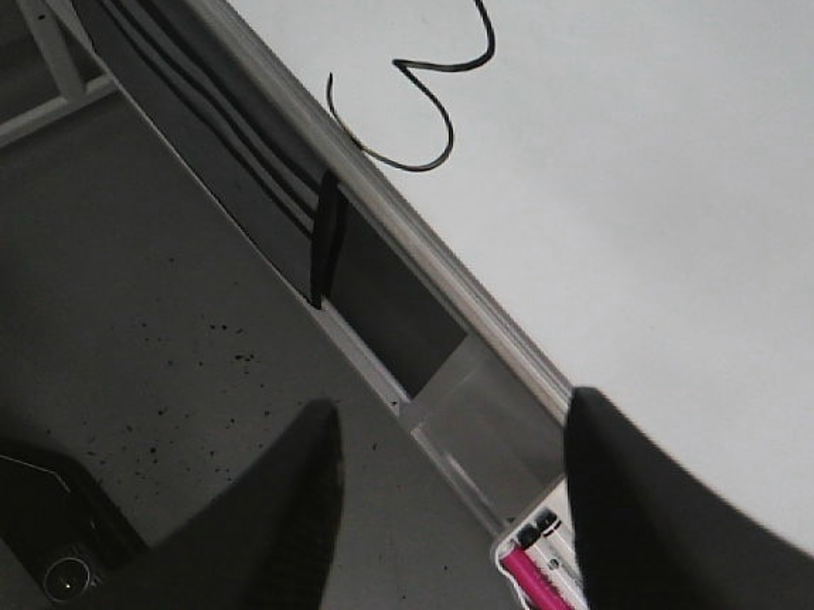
find the forward offset of the marker located at [517, 564] from the fingertips along the gripper's pointing direction
Tell me briefly. 24.0 cm in the pointing direction.
The marker located at [517, 564] sits on which side of the fingers, left or right? Tell me briefly. It's right for the marker located at [517, 564].
wrist camera vertical offset from the gripper's centerline to the marker located at [517, 564]
Tell me briefly. Shift 26.1 cm down to line up.
